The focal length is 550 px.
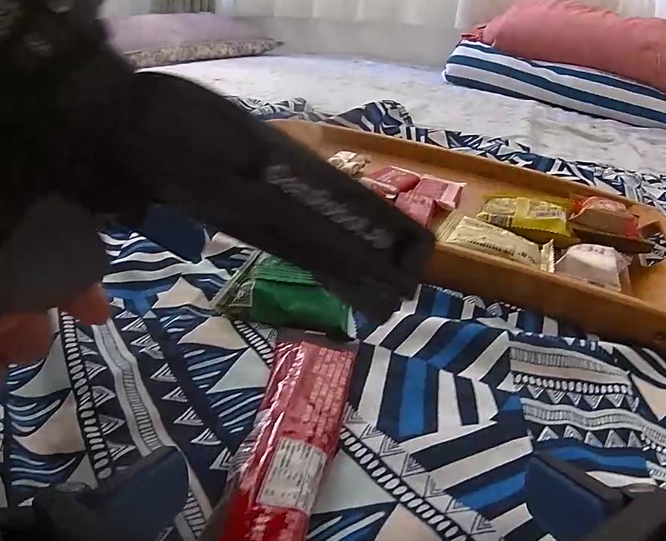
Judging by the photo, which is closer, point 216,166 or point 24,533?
point 24,533

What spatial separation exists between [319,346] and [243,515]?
101 mm

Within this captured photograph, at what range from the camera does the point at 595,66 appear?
122.2cm

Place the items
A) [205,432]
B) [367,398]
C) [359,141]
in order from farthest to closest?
1. [359,141]
2. [367,398]
3. [205,432]

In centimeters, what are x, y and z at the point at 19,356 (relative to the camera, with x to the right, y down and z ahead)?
(-8.4, 2.1, 12.8)

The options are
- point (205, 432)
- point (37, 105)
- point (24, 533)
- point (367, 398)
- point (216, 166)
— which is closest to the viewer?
point (24, 533)

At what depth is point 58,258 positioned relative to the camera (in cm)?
12.7

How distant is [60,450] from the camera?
16.5 centimetres

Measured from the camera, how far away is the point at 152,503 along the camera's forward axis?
0.325ft

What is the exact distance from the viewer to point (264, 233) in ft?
0.431

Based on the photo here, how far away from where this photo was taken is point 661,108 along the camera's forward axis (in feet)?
3.822

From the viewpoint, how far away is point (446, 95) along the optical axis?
109.2cm

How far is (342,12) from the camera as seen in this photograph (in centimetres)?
172.5

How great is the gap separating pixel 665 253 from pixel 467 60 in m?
1.092

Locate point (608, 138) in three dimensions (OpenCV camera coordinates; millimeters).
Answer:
(498, -252, 893)

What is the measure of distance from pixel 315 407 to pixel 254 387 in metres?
0.031

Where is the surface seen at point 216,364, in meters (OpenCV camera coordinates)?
(-0.049, 0.039, 0.224)

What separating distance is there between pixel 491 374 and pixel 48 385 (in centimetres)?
18.7

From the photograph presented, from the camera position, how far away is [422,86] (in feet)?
3.947

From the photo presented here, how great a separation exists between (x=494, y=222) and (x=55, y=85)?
1.025 feet

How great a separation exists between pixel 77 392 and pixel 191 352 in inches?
2.17

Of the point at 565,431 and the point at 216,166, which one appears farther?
the point at 565,431

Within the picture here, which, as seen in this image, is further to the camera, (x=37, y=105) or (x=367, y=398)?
(x=367, y=398)
